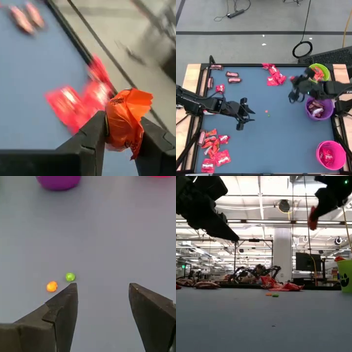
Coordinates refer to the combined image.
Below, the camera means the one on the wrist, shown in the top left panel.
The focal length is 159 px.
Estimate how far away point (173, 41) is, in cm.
252.5
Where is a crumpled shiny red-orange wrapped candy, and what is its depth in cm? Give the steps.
Location: (126, 121)
Edge pixels: (106, 117), (142, 126)
Apparent span = √((142 - 106)² + (126 - 117)²) = 37 px
Physical span ≈ 2.0 cm
Distance = focal length × physical span / apparent span = 159 × 2.0 / 37 = 8.6 cm
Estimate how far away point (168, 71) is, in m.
2.316
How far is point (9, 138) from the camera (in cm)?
27.8
